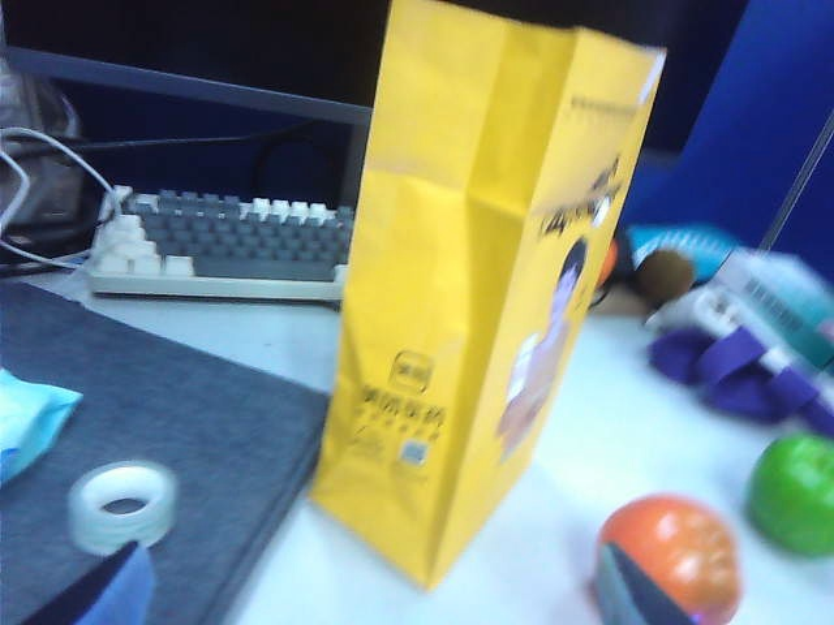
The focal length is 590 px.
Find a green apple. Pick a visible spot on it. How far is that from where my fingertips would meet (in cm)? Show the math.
Where the fingertips would meet: at (370, 551), depth ≈ 9.5 cm
Green apple: at (791, 482), depth ≈ 40.7 cm
Forward = object depth - fingertip depth = 40.7 - 9.5 = 31.2 cm
Right of the fingertips ≈ 25.8 cm
Down from the fingertips ≈ 7.8 cm
Straight-line distance = √(forward² + right² + down²) = √(31.2² + 25.8² + 7.8²) = 41.2 cm
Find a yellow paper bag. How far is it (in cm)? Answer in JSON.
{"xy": [508, 126], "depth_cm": 23.5}
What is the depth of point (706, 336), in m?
0.596
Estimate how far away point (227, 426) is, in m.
0.374
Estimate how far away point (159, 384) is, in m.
0.393
